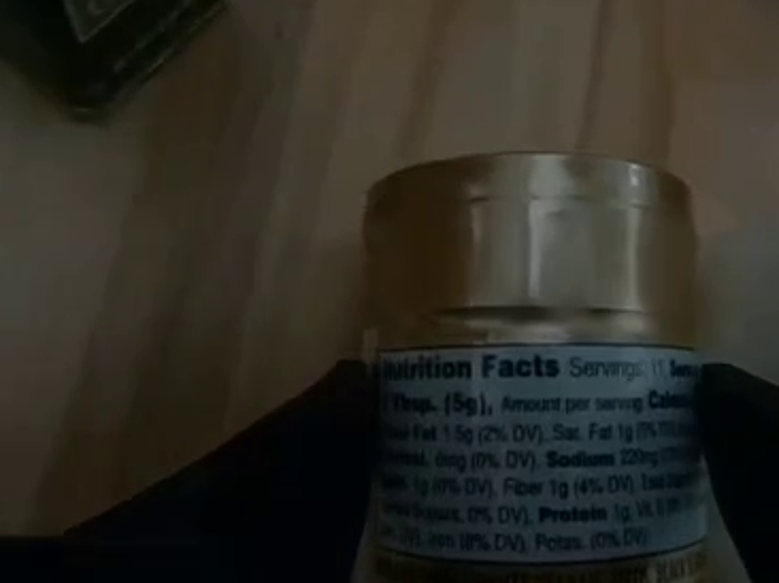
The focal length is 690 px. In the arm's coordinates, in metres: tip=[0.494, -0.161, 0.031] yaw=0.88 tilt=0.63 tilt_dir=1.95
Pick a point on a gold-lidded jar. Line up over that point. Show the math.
Gold-lidded jar: pixel (535, 398)
Spot straight below the gripper: (544, 390)
Offset right in the picture ≈ -0.010 m
Offset up in the picture ≈ -0.002 m
Picture right, in the arm's axes = (cos(yaw), sin(yaw)) = (cos(0.88), sin(0.88)) = (0.637, 0.771)
Picture up, in the arm's axes = (-sin(yaw), cos(yaw)) = (-0.771, 0.637)
Move = offset right * picture right + offset up * picture up = -0.010 * (0.637, 0.771) + (-0.002) * (-0.771, 0.637) = (-0.005, -0.009) m
Goal = tip + move = (0.494, -0.161) + (-0.005, -0.009) = (0.489, -0.170) m
Length of the move = sqrt((-0.005)^2 + (-0.009)^2) = 0.010 m
Lined up before the move (within 0.02 m)? 0.010 < 0.02, so yes
